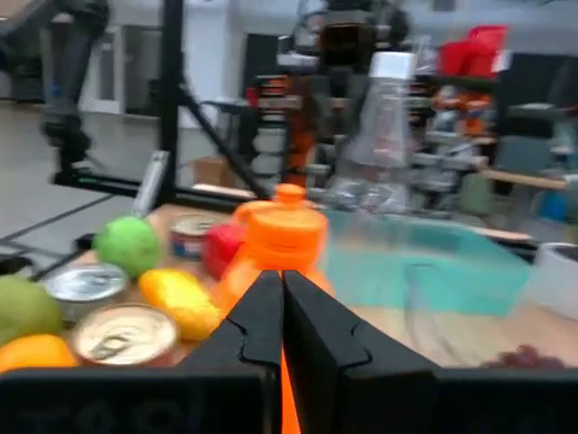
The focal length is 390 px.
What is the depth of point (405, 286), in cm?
48.8
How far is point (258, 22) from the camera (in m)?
4.28
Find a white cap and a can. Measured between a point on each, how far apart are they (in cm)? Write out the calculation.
White cap: pixel (391, 65), depth ≈ 32.0 cm
Can: pixel (124, 336), depth ≈ 33.0 cm
Difference across the image ≈ 31.7 cm
Depth difference = 33.0 - 32.0 = 1.0 cm
Straight-line distance = √(difference across the image² + depth difference²) = √(31.7² + 1.0²) = 31.7 cm
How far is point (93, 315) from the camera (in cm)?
35.3
